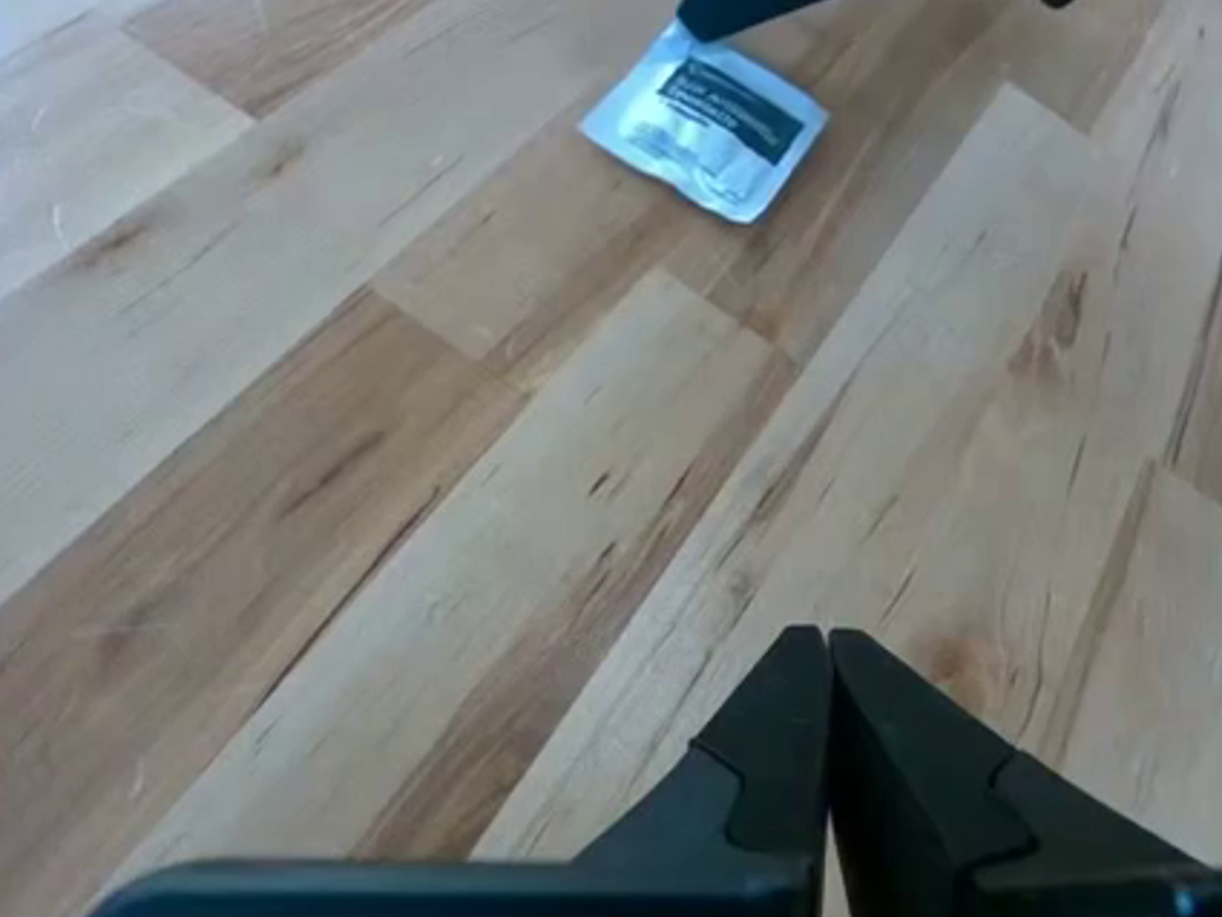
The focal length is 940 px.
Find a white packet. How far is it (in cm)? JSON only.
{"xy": [703, 119], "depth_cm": 24.7}
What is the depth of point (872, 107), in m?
0.276
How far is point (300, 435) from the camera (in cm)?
18.2
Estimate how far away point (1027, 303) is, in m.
0.262
